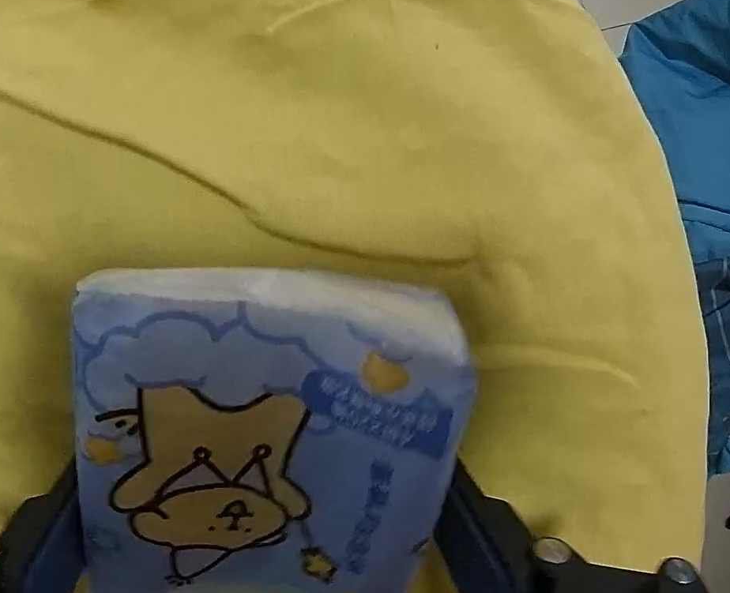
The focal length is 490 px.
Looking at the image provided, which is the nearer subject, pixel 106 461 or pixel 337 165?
pixel 106 461

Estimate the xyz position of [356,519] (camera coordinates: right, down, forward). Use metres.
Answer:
(0.000, 0.040, 0.081)

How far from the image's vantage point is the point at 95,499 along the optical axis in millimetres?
74

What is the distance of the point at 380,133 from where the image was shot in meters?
0.094

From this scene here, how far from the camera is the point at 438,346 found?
0.076 m

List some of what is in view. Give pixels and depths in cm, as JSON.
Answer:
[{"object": "blue pack", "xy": [261, 458], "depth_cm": 7.7}, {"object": "yellow cloth", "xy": [190, 63], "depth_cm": 8.7}]

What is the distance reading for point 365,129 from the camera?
94 millimetres

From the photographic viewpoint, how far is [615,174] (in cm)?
10.5

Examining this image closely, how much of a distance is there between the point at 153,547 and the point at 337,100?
9.6cm

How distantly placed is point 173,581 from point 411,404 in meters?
0.060

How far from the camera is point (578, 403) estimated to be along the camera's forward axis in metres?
0.107

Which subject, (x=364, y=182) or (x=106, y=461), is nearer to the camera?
(x=106, y=461)

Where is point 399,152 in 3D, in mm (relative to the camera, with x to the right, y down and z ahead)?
(8, -29, 95)

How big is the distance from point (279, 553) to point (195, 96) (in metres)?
0.091

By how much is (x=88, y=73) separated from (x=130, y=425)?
0.073 m

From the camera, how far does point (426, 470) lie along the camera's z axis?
80 mm

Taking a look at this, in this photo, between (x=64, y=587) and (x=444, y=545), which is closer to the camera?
(x=64, y=587)

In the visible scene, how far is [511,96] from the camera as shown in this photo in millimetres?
98
